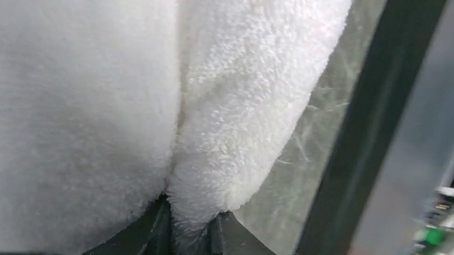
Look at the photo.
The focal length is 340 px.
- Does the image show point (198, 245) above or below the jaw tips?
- Point (198, 245) appears below the jaw tips in the image.
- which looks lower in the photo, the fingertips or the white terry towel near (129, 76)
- The fingertips are lower in the photo.
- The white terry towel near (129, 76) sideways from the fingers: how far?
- Best guess: 0.018 m to the left.
